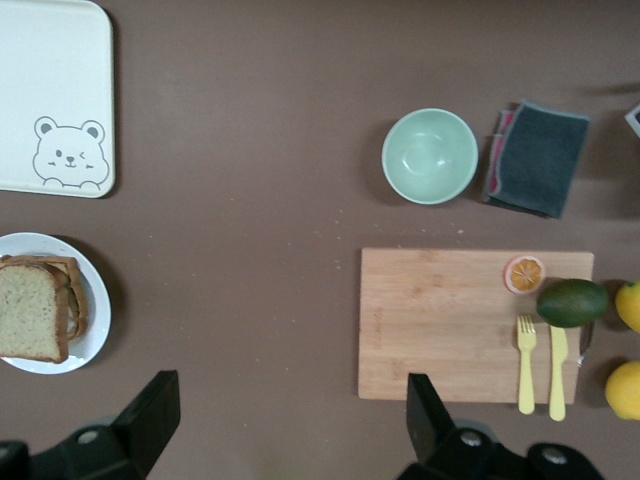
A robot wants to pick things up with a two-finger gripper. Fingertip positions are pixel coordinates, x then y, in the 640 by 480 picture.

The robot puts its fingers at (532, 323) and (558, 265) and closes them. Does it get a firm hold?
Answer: No

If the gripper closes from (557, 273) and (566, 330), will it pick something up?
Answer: Yes

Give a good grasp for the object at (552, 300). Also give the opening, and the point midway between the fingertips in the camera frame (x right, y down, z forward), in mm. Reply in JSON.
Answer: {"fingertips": [[554, 330], [584, 273]], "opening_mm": 87, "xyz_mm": [337, 83, 524]}

